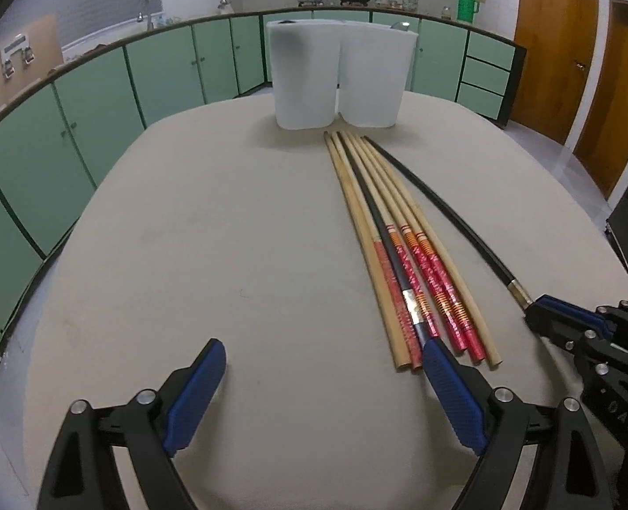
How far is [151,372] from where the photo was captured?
11.3cm

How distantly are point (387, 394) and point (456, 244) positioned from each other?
0.111 meters

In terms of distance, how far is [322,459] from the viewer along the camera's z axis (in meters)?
0.090

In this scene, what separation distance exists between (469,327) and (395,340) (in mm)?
43

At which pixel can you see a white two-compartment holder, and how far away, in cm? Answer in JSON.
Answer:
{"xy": [337, 75], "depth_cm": 23.2}

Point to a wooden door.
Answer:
(553, 53)

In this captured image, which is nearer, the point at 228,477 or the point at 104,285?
the point at 228,477

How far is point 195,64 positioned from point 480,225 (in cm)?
186.6

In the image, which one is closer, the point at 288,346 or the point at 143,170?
the point at 288,346

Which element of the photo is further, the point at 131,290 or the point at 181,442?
the point at 131,290

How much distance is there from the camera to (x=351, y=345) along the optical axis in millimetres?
124

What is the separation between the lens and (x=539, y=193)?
0.696ft

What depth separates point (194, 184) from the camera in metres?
0.215

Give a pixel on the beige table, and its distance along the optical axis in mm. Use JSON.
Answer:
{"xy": [236, 252], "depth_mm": 163}

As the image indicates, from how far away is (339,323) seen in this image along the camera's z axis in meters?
0.132

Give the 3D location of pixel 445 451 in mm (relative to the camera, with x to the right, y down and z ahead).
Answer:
(58, 88, 86)

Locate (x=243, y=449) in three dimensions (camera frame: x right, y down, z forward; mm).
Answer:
(-32, 84, 92)

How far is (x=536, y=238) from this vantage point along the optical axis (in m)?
0.168

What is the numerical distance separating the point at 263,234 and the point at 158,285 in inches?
2.98

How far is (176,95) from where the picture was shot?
4.206 ft
